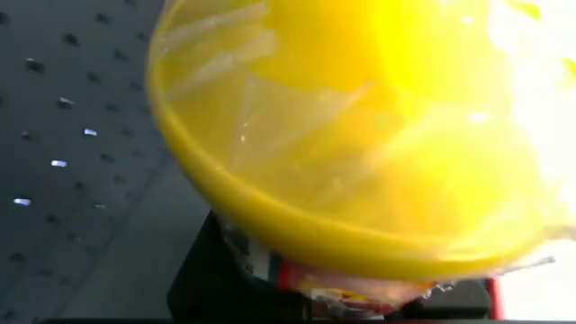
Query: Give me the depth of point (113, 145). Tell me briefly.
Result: The camera is 21.5 centimetres from point (113, 145).
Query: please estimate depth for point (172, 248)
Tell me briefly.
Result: About 22.0 centimetres.
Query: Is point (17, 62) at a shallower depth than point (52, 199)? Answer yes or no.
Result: yes
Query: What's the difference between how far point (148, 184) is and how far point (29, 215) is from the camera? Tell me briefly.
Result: 8.1 centimetres behind.
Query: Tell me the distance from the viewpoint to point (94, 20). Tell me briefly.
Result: Somewhere near 17.9 centimetres.
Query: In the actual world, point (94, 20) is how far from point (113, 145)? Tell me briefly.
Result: Just about 8.2 centimetres.
